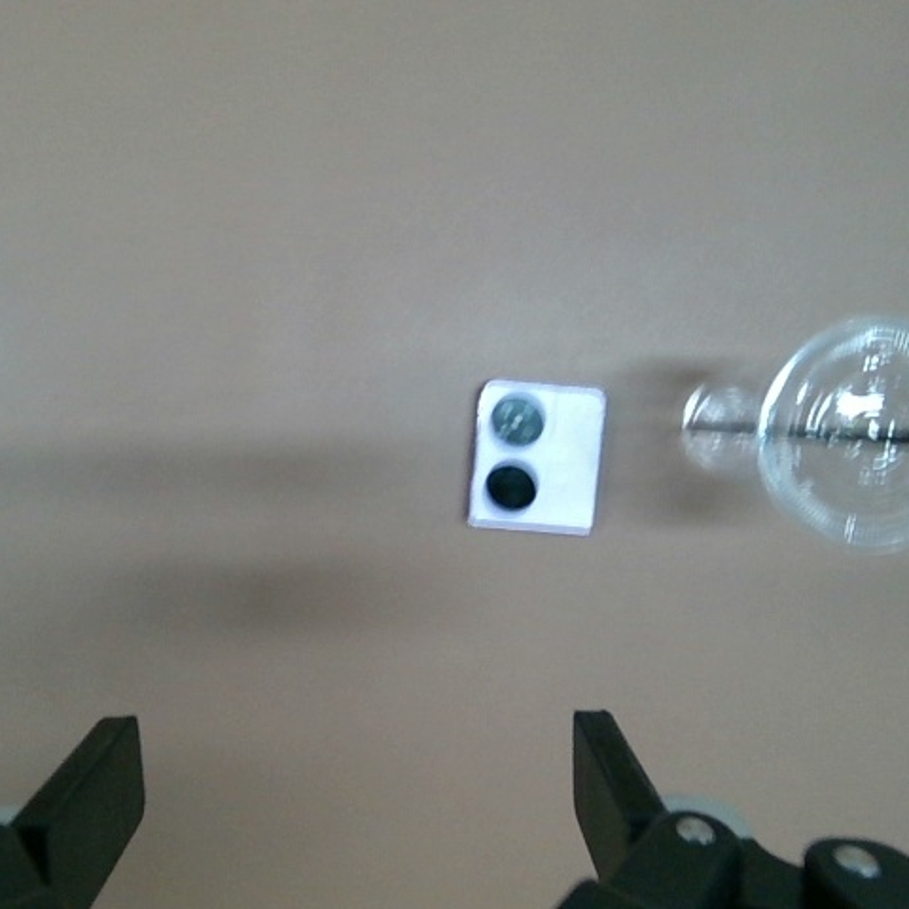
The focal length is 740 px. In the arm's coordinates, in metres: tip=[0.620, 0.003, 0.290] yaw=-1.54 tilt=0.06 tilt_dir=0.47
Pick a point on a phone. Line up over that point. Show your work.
Phone: at (534, 457)
Spot straight below the gripper: (396, 525)
Offset right in the image ≈ 0.085 m
Offset up in the image ≈ 0.041 m
Image right, in the arm's axes = (cos(yaw), sin(yaw)) = (cos(-1.54), sin(-1.54)) = (0.031, -1.000)
Image up, in the arm's axes = (-sin(yaw), cos(yaw)) = (1.000, 0.031)
Move = offset right · image right + offset up · image up = 0.085 · (0.031, -1.000) + 0.041 · (1.000, 0.031) = (0.044, -0.084) m
Target = tip + move = (0.620, 0.003) + (0.044, -0.084) = (0.664, -0.081) m
Length of the move = √(0.044² + (-0.084)²) = 0.095 m
Lined up to begin with (within 0.02 m)? 0.095 ≥ 0.02, so no
